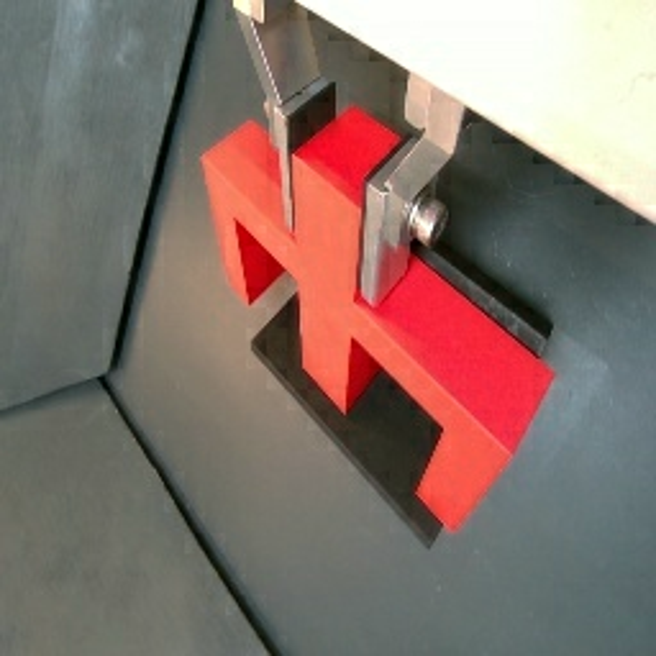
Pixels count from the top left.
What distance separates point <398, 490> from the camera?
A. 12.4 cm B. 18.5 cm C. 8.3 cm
B. 18.5 cm
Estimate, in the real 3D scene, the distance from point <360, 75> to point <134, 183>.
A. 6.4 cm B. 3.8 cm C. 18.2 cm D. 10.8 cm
C. 18.2 cm
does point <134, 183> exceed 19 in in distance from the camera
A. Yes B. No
B. No
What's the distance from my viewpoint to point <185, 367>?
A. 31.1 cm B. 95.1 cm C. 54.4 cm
A. 31.1 cm
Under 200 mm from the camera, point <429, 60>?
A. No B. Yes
B. Yes
